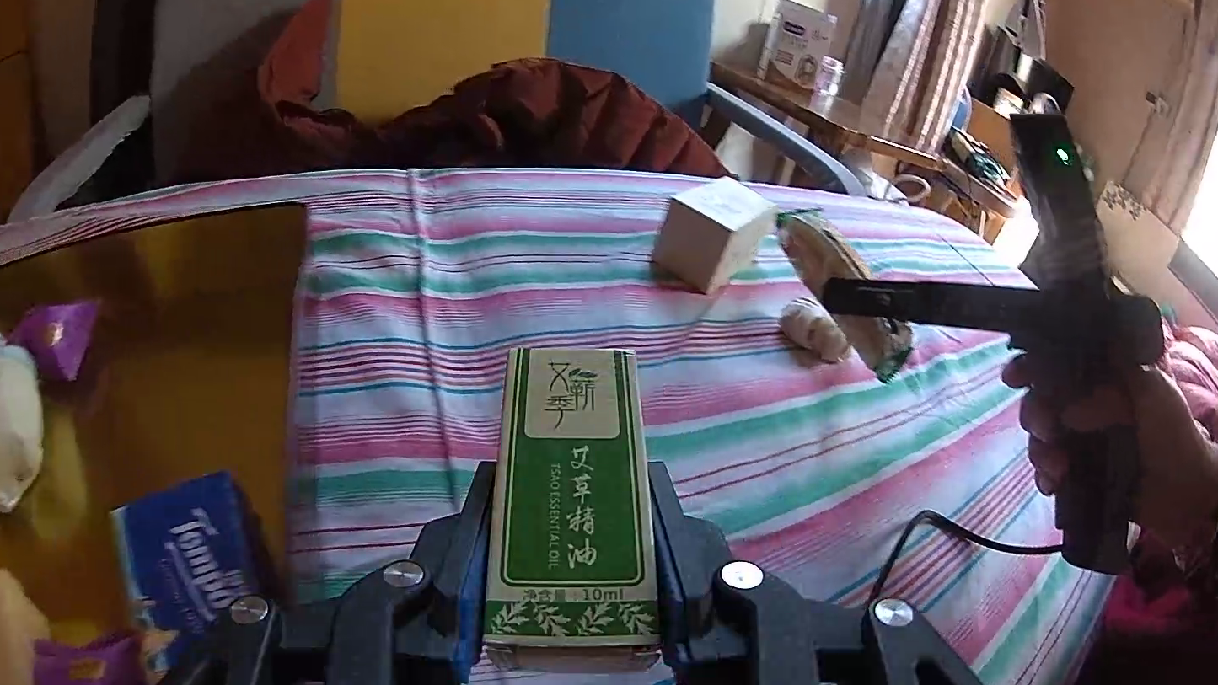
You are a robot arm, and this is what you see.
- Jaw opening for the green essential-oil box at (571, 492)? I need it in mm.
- 30 millimeters, roughly.
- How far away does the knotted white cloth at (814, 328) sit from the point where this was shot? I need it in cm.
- Depth: 30.6 centimeters.
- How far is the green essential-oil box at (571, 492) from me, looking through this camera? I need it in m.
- Around 0.095 meters.
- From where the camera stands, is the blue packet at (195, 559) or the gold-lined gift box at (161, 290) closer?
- The blue packet is nearer the lens.
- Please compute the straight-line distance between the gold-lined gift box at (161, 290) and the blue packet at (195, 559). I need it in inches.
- About 7.8 inches, straight-line.
